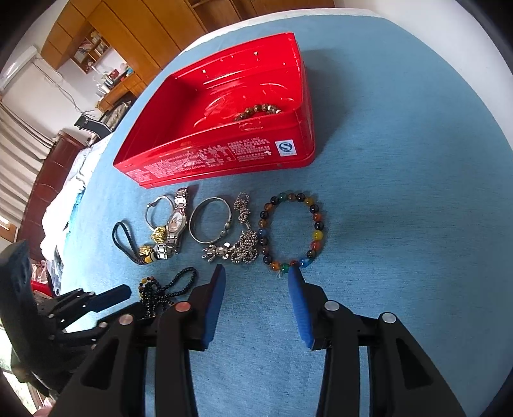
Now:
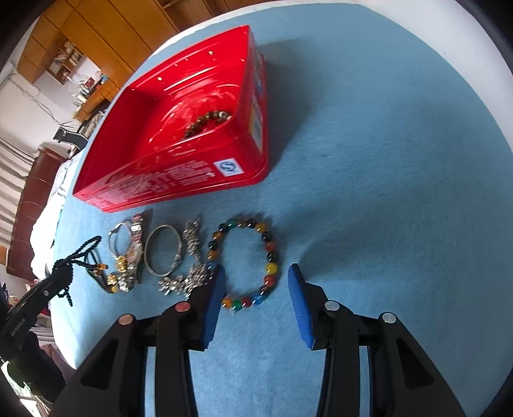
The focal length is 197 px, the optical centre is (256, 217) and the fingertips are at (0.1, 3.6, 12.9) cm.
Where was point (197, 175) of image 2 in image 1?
[255, 152]
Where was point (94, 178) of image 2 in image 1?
[137, 152]
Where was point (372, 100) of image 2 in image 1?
[398, 109]
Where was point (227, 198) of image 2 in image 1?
[277, 177]
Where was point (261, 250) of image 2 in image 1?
[309, 220]
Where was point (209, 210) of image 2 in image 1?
[259, 186]
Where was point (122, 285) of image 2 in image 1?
[162, 251]
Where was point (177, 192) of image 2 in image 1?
[228, 168]
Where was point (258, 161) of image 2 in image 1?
[309, 147]
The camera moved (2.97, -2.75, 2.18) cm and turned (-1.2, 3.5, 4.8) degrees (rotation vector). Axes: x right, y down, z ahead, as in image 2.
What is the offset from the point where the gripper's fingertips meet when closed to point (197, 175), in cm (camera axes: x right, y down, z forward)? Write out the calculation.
Match in image 1: (255, 152)
Lens distortion: too large to triangulate
Depth ≈ 14.5 cm
Right of the camera ≈ -4.5 cm
Down from the camera ≈ -3.3 cm
Offset = (right, down, depth) − fingertips = (-4.5, -3.3, 14.5) − (0.1, 3.6, 12.9) = (-4.6, -6.9, 1.6) cm
Between the fingers? no
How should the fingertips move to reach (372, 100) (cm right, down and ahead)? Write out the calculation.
Match in image 1: (398, 109)
Lens distortion: too large to triangulate
Depth ≈ 14.9 cm
Right of the camera ≈ 12.0 cm
Down from the camera ≈ -12.1 cm
Offset = (right, down, depth) − fingertips = (12.0, -12.1, 14.9) − (0.1, 3.6, 12.9) = (11.9, -15.7, 2.0) cm
Between the fingers? no
